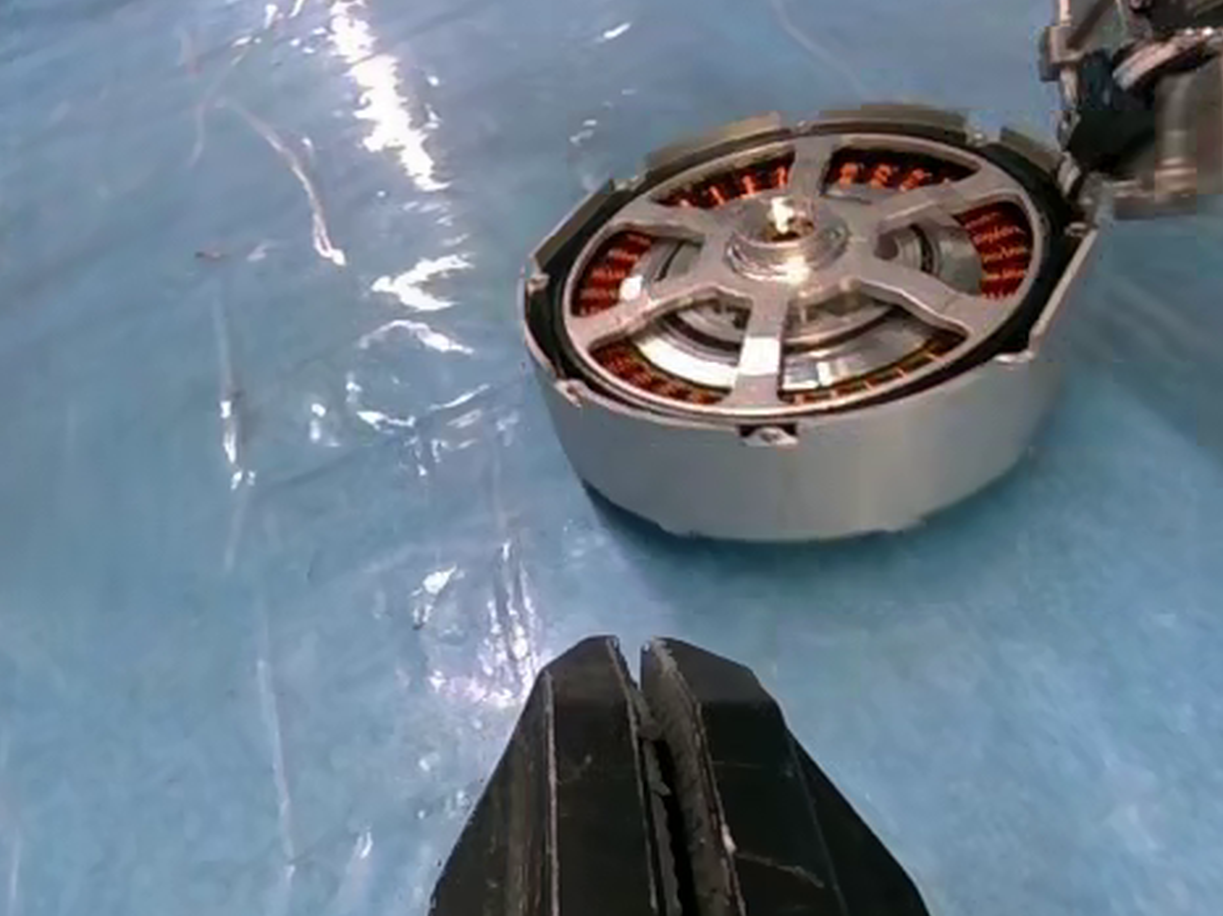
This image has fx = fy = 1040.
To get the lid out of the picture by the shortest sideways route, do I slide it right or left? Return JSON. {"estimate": "right"}
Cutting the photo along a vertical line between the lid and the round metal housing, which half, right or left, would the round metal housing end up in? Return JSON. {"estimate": "left"}
